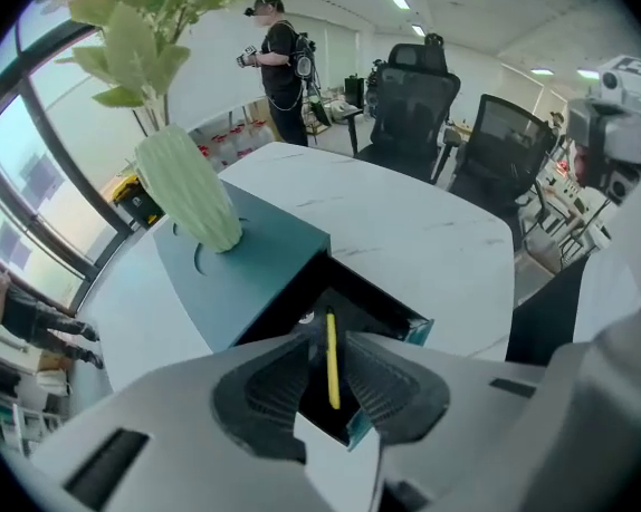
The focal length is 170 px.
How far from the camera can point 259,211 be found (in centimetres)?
19.9

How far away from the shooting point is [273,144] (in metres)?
0.480

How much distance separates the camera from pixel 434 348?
0.156m

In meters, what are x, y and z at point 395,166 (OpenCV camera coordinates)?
(0.455, -0.547, 0.896)

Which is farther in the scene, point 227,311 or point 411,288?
point 411,288

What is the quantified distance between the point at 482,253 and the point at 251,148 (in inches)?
94.97

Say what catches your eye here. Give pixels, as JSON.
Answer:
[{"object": "thin yellow stick", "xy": [332, 358]}]

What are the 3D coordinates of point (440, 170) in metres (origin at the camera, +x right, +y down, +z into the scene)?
(0.696, -0.503, 0.783)

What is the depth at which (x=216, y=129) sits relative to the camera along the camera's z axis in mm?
1540

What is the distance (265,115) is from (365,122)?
2.606 m

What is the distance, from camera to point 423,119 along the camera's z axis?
74.6cm

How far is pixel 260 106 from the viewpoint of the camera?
1.623 meters

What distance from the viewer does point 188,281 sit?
0.154 meters

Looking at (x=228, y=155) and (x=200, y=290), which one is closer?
(x=200, y=290)

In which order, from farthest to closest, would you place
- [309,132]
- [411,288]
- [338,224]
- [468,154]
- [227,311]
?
[309,132] → [468,154] → [338,224] → [411,288] → [227,311]

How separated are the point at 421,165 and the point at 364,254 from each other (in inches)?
41.41

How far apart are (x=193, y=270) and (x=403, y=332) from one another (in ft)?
0.790

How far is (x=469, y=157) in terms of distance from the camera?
0.743 m
